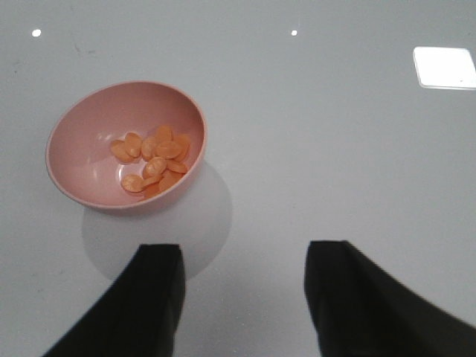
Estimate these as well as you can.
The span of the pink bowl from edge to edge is 0.136 m.
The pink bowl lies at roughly 0.351 m from the camera.
